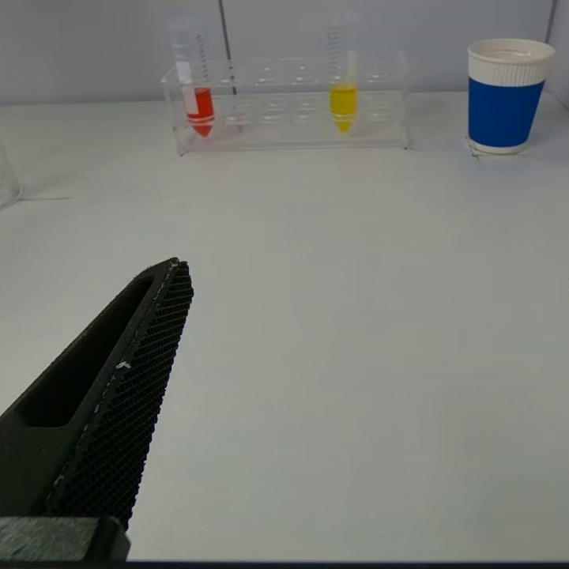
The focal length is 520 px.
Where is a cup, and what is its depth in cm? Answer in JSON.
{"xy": [507, 62], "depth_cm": 44.0}
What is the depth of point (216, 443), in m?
0.252
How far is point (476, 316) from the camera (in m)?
0.320
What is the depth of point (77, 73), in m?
0.656
